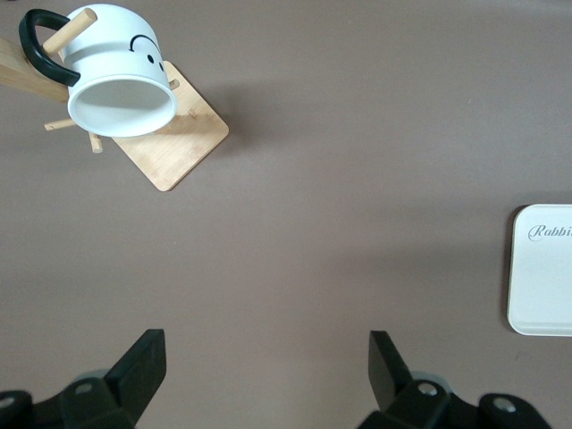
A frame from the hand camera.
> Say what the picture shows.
A robot gripper's view of a grey-brown surface with a white mug on a wooden stand and a white rounded object at the right edge.
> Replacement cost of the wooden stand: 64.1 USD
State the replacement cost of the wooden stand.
The replacement cost of the wooden stand is 64.1 USD.
> Compared with the cup at pixel [117, 77], is pixel [236, 401] farther from the camera?
Yes
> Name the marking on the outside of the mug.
A simple black line-drawn face
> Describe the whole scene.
A white mug with a black handle hangs upside down on a wooden peg stand at the upper left of a plain grey-brown surface. A white rounded object with lettering is partly visible at the right edge. Two black gripper fingers reach in from the bottom of the view.
> What's the distance from my viewpoint to pixel [368, 175] in inches? No need to be exact. Digits only.
23
